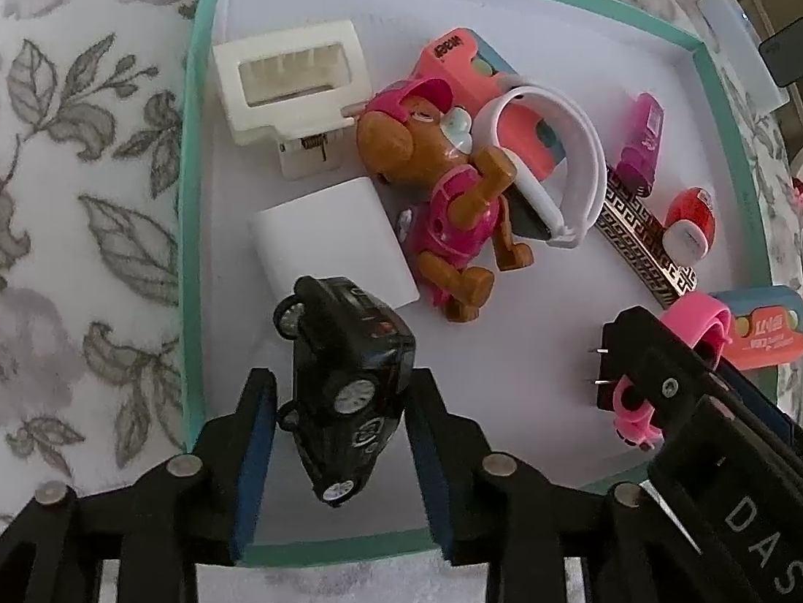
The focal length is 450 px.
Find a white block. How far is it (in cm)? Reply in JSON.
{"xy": [332, 251], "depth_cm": 13.2}
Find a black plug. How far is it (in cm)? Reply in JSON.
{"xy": [617, 357], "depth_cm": 11.5}
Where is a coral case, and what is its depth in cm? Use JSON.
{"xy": [460, 54], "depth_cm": 15.9}
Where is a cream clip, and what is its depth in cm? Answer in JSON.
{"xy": [292, 80], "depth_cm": 14.3}
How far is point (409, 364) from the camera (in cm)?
10.4
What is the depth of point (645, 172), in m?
0.16
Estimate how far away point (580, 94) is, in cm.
19.0
